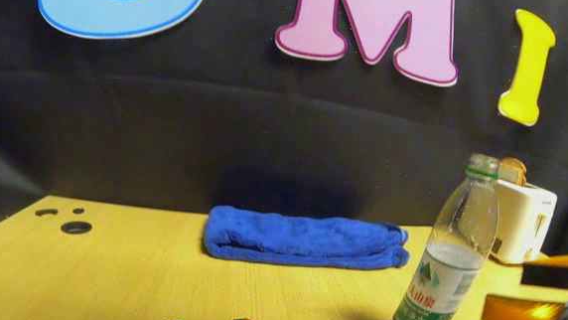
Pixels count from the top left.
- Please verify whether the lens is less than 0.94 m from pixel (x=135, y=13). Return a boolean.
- True
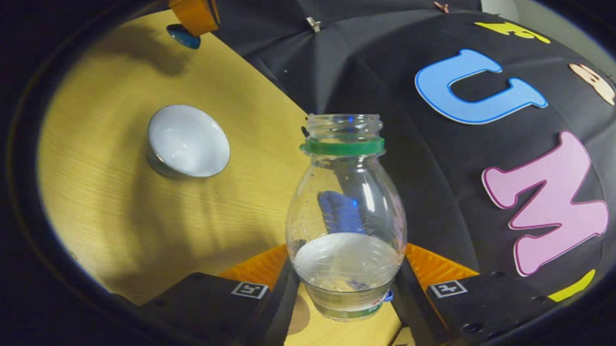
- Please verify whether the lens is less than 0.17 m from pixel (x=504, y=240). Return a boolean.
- False
